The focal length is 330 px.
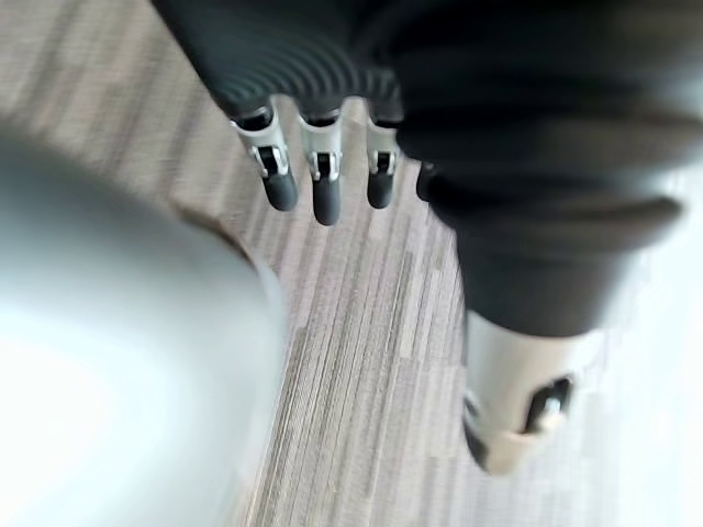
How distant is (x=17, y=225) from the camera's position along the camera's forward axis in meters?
0.094

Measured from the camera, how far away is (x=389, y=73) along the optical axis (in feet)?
0.244

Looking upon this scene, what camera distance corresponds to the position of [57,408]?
0.316ft

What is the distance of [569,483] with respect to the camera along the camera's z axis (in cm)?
98.8

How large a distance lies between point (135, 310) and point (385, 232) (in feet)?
1.996

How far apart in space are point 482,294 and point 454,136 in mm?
31

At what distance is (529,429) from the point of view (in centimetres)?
8.3

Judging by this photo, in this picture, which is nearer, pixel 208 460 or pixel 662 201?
pixel 662 201

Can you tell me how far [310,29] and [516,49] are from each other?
49 millimetres

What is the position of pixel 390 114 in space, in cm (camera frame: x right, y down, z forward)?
(1.2, -6.6, 13.9)

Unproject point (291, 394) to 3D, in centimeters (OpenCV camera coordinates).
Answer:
(-12.3, 21.5, 58.7)

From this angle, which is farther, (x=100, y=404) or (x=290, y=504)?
(x=290, y=504)

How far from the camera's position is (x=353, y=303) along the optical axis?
0.657 metres

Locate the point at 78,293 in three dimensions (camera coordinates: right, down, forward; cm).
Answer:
(-8.8, 0.6, 10.3)

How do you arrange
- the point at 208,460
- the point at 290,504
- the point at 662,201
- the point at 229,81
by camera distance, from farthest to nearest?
the point at 290,504 > the point at 208,460 > the point at 229,81 > the point at 662,201

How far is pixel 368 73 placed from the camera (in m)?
0.081

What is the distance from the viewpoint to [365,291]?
2.203 ft

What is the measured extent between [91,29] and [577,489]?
5.038ft

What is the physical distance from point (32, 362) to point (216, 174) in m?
0.495

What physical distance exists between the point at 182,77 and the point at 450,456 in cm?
90.5

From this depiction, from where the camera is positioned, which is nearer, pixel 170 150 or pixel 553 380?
pixel 553 380

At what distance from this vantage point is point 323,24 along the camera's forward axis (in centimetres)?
7.2

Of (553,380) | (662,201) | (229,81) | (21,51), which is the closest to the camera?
(662,201)
